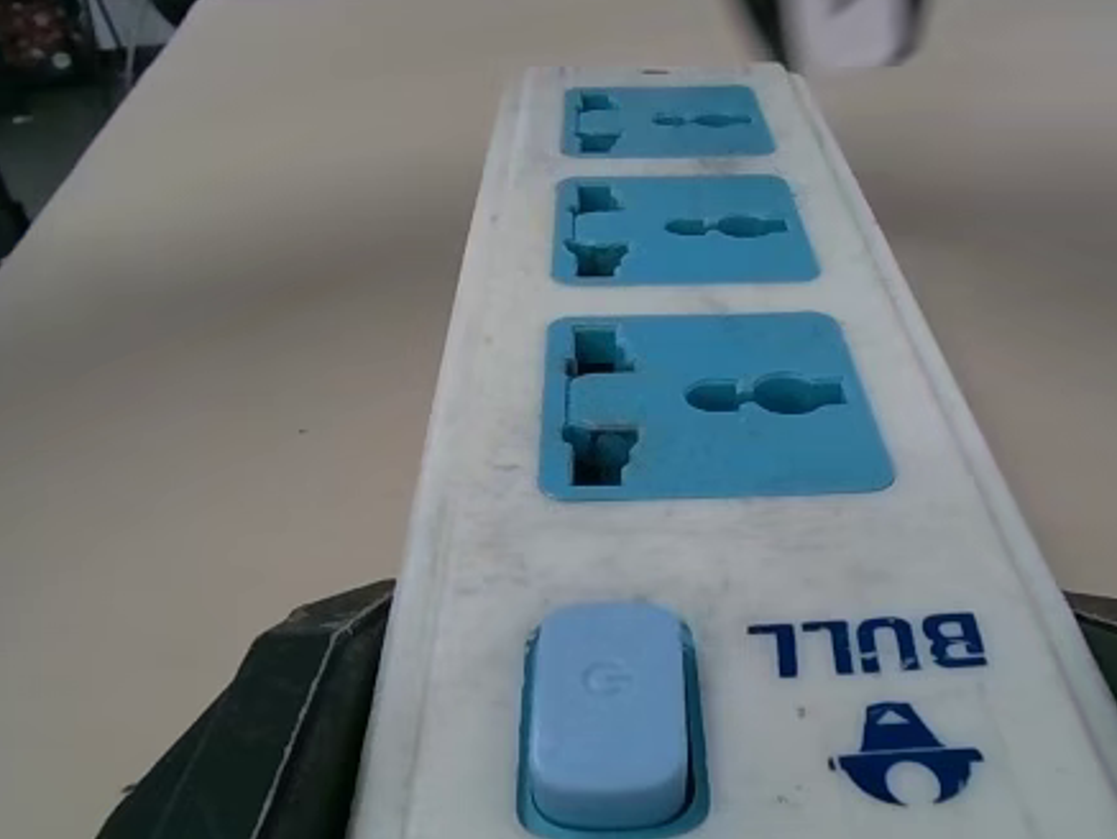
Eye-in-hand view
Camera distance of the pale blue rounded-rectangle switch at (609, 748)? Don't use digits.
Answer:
Seven centimetres
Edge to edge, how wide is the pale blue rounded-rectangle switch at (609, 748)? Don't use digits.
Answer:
One centimetre
